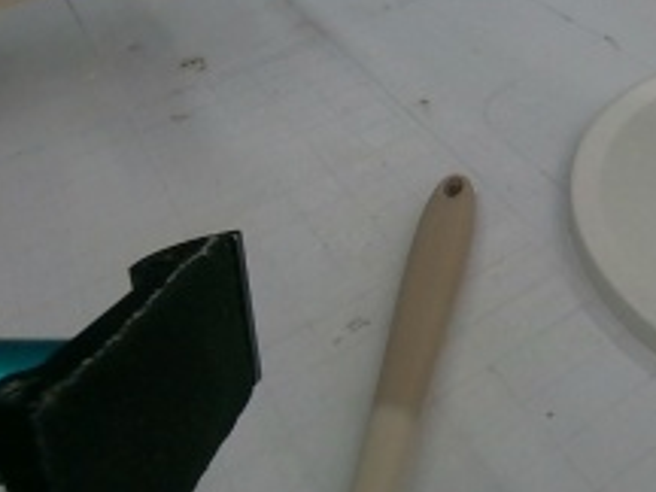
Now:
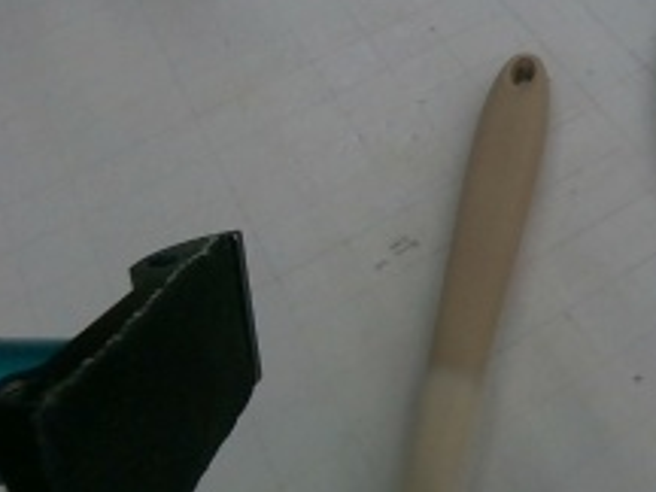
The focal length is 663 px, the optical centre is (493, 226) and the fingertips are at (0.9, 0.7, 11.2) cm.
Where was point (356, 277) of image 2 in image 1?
[317, 351]
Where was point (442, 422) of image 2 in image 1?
[384, 452]
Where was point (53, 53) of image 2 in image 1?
[74, 197]
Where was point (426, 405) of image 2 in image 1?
[370, 435]
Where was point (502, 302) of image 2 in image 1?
[435, 356]
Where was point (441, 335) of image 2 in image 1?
[384, 381]
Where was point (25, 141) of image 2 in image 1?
[45, 264]
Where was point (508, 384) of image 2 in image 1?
[441, 425]
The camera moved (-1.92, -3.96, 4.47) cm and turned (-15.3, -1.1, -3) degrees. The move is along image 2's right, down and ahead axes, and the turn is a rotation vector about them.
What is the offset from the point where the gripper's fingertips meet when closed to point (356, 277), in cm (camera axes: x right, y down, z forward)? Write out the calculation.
Match in image 1: (317, 351)
Lens distortion: small
Corrected for the turn = (317, 351) rotated by (15.3, 1.1, 3) degrees = (331, 163)
Shift in y = 163 - 277 = -114 px
Pixels from centre = 163 - 226 = -63 px
Depth = (focal length · move down - pixels from centre · move ahead) / shift = (663 · (-3.96) - (-63) · 4.47) / (-114) = (-2625.48 - (-281.61)) / (-114) = -2343.87 / (-114) = 20.6 cm
Right of the camera = (x - centre x) · depth / focal length = (356 - 493) · 20.6 / 663 = -4.3 cm
Down from the camera = (y - centre y) · depth / focal length = (277 - 226) · 20.6 / 663 = 1.6 cm
Offset = (right, down, depth) - fingertips = (-4.3, 1.6, 20.6) - (0.9, 0.7, 11.2) = (-5.2, 0.9, 9.4) cm
Between the fingers? no
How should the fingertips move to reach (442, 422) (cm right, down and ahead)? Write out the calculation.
Match in image 1: (384, 452)
Lens distortion: small
Corrected for the turn = (384, 452) rotated by (15.3, 1.1, 3) degrees = (396, 261)
Shift in y = 261 - 422 = -161 px
Pixels from centre = 261 - 226 = 35 px
Depth = (focal length · move down - pixels from centre · move ahead) / shift = (663 · (-3.96) - 35 · 4.47) / (-161) = (-2625.48 - 156.45) / (-161) = -2781.93 / (-161) = 17.3 cm
Right of the camera = (x - centre x) · depth / focal length = (442 - 493) · 17.3 / 663 = -1.3 cm
Down from the camera = (y - centre y) · depth / focal length = (422 - 226) · 17.3 / 663 = 5.1 cm
Offset = (right, down, depth) - fingertips = (-1.3, 5.1, 17.3) - (0.9, 0.7, 11.2) = (-2.2, 4.4, 6.1) cm
Between the fingers? no
